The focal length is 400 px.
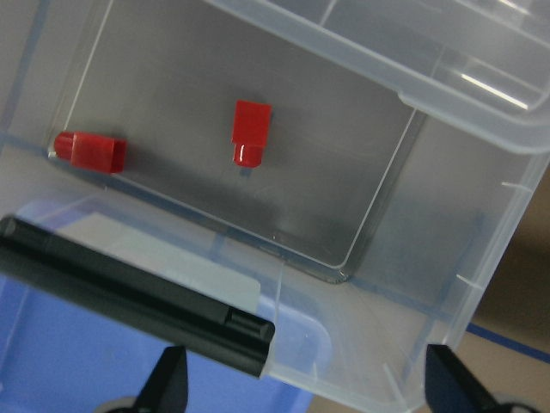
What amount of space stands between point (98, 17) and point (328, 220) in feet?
0.96

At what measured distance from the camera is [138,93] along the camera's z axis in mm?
382

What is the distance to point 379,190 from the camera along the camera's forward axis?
1.308ft

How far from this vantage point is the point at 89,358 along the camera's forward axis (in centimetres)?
42.0

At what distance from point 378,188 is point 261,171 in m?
0.12

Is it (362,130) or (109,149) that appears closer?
(109,149)

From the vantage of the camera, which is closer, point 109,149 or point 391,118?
point 109,149

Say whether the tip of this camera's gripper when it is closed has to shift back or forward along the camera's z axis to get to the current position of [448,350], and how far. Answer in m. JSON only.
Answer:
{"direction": "back", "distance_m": 0.022}

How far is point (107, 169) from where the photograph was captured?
0.36 metres

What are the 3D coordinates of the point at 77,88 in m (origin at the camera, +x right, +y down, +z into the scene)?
(-0.192, -0.113, 0.380)

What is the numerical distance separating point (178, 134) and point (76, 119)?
0.10 meters

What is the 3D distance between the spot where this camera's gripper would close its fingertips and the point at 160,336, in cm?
11.2

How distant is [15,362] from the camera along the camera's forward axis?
0.42 meters

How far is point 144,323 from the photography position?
9.17 inches

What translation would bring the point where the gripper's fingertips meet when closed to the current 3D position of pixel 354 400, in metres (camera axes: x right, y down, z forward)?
(0.035, 0.061, 0.083)

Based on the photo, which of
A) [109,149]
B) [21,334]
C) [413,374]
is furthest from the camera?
[21,334]

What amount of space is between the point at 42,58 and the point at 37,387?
33.9 centimetres

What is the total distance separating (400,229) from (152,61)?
0.29 m

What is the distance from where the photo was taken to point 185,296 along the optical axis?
239 mm

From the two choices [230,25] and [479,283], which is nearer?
[479,283]

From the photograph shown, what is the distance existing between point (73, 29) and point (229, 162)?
191mm

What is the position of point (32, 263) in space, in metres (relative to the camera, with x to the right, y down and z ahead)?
(-0.142, 0.033, 0.229)

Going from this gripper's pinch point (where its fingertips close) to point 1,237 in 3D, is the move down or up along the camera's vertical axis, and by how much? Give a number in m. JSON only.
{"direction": "up", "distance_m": 0.040}

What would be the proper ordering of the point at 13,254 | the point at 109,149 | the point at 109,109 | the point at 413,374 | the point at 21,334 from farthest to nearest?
the point at 21,334 > the point at 109,109 > the point at 109,149 > the point at 413,374 > the point at 13,254

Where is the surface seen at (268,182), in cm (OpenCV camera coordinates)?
(-1.0, -2.3, 39.6)

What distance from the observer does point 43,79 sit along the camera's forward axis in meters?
0.38

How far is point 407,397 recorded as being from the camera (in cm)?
24.3
